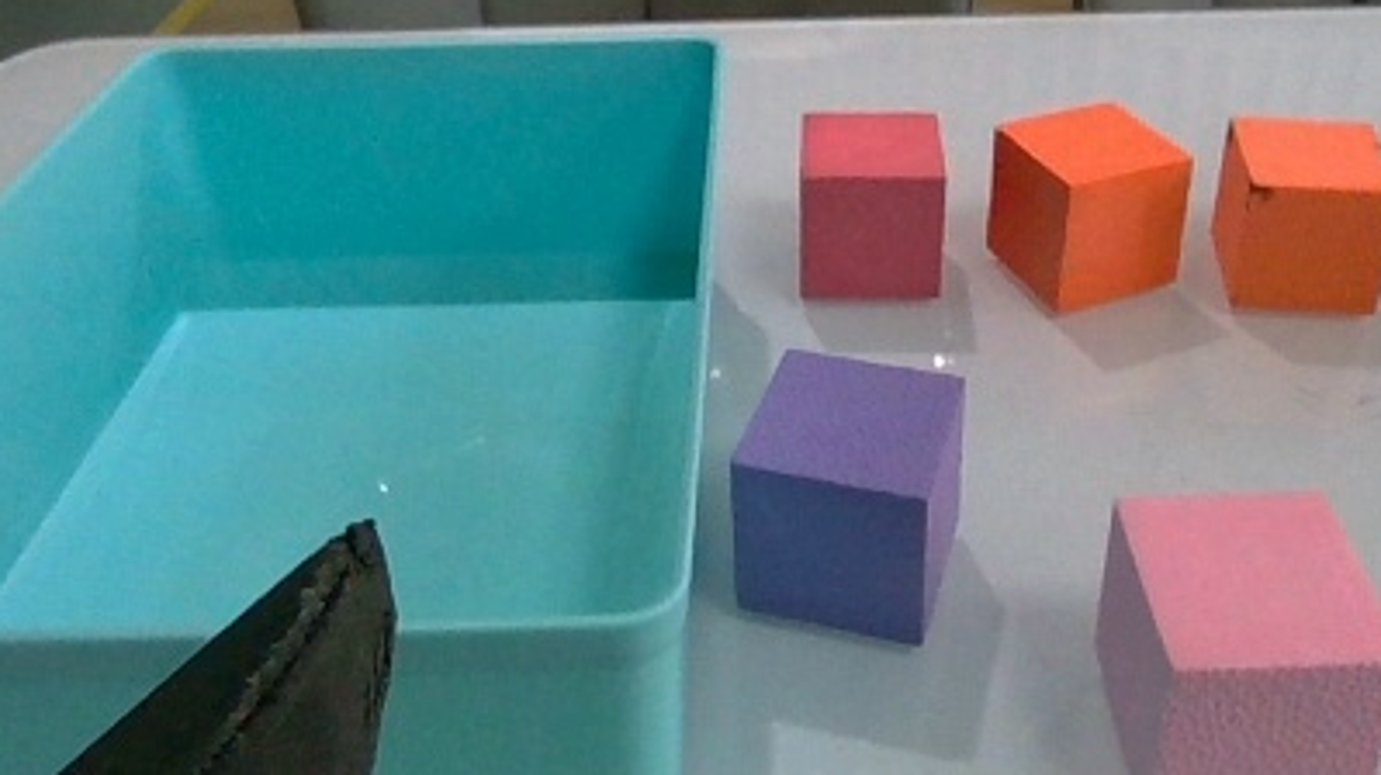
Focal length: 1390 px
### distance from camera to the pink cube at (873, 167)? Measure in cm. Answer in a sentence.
The pink cube at (873, 167) has a depth from the camera of 55.3 cm.

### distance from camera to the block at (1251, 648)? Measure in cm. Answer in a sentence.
The block at (1251, 648) has a depth from the camera of 33.3 cm.

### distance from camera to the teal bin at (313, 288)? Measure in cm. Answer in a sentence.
The teal bin at (313, 288) has a depth from the camera of 58.9 cm.

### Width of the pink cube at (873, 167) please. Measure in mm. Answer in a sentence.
Measured across, the pink cube at (873, 167) comes to 57 mm.

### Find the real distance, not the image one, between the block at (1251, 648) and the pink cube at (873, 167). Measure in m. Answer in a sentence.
The pink cube at (873, 167) lies at a distance from the block at (1251, 648) of about 0.265 m.

